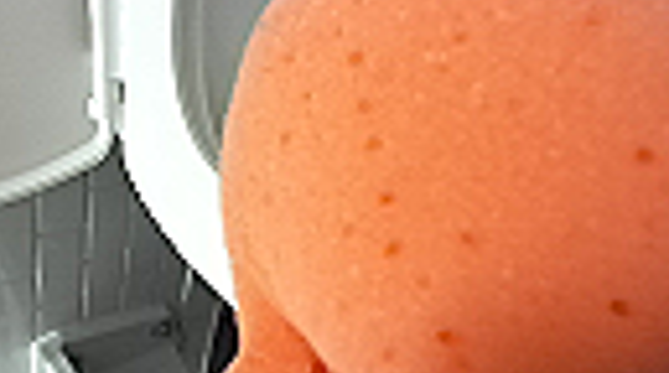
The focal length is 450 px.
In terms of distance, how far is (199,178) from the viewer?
0.347 metres

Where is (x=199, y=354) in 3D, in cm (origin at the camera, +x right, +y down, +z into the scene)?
(-37.9, 47.4, 124.9)

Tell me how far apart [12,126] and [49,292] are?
0.548m

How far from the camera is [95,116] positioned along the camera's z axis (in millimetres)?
394

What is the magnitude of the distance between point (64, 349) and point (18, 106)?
2.162 ft

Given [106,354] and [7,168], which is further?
[106,354]

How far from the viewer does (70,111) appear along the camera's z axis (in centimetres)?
38.5

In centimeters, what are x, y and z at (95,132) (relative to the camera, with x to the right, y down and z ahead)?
(-21.6, -4.9, 40.3)

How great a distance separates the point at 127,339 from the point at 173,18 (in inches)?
32.71

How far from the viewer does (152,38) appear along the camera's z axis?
0.350m

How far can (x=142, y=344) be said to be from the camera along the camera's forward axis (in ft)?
3.276

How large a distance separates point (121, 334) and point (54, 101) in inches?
28.07

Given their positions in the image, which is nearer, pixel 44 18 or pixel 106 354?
pixel 44 18

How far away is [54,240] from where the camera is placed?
75.0cm

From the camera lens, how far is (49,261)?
2.495ft

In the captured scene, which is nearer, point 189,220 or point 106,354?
point 189,220

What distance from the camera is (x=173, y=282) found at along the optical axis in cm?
102.9

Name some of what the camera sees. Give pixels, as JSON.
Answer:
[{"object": "sponge", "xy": [479, 183]}]
